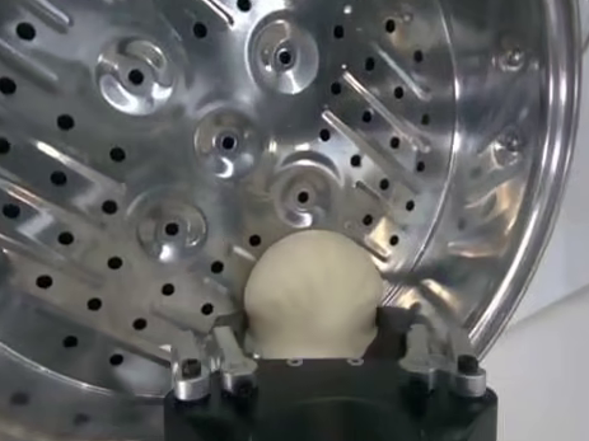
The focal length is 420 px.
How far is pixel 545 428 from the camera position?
0.417 meters

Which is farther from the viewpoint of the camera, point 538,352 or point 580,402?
point 538,352

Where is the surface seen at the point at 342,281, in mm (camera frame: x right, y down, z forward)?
(26, 33, 226)

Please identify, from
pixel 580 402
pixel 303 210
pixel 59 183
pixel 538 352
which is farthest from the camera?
pixel 538 352

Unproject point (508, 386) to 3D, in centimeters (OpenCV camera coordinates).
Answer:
(24.3, 18.9, 47.1)

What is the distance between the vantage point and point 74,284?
0.199 metres

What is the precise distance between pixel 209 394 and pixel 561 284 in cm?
56.6

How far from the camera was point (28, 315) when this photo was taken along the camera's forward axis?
0.736ft

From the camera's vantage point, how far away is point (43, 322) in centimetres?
22.8

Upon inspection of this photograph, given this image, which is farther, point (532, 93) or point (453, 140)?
point (453, 140)

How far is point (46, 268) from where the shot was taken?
0.193 meters

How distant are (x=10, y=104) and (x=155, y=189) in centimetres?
6.8

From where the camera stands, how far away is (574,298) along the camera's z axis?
57.1cm

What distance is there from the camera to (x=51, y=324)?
9.04 inches

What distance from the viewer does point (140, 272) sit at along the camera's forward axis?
21.0 cm

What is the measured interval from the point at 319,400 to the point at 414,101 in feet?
0.580

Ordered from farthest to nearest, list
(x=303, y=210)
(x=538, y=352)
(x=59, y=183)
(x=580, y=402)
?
(x=538, y=352) > (x=580, y=402) > (x=303, y=210) > (x=59, y=183)

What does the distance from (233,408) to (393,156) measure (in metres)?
0.165

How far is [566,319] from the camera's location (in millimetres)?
546

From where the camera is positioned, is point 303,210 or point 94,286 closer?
point 94,286

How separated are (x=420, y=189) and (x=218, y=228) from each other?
12.4 centimetres

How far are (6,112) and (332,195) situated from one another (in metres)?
0.157

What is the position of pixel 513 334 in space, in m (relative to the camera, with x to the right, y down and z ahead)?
(0.284, 0.148, 0.539)
